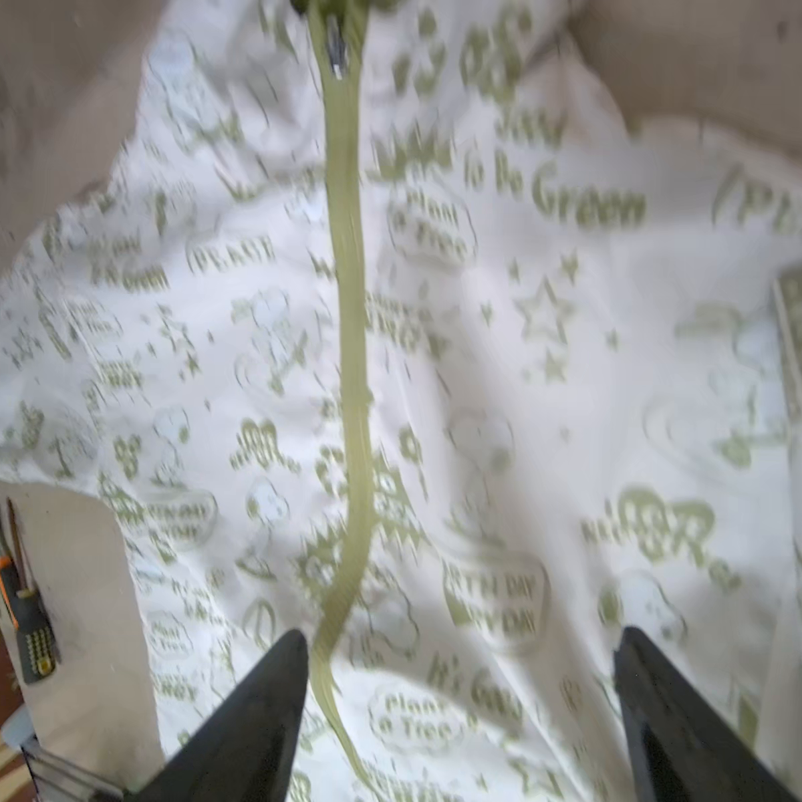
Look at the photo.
The gripper-frame vertical offset from the gripper line to the zipper at [337, 29] comes out to one hundred thirty-three millimetres up.
For the TCP to aim directly at the cloth at [387, 343], the required in-plane correction is thirty-seven millimetres left and eleven millimetres up.
The forward offset of the cloth at [387, 343] from the gripper's fingertips along the gripper's axis is one hundred forty-eight millimetres.
The side offset from the fingertips to the zipper at [337, 29] works out to fifty-two millimetres left.
